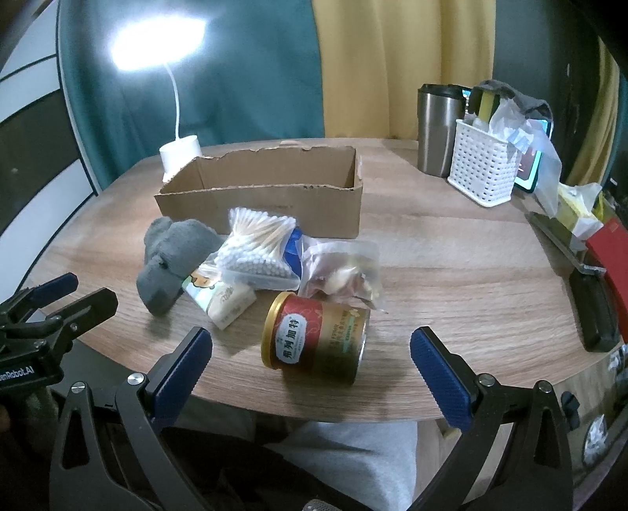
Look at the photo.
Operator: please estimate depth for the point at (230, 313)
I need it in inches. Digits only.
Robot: 7.8
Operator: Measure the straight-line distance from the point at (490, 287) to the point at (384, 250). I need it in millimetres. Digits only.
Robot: 129
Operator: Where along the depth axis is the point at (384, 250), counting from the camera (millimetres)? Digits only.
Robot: 257
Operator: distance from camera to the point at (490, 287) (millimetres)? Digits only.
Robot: 205
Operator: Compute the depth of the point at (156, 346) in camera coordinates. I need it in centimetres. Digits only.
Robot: 18.8
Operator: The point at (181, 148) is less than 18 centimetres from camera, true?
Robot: no
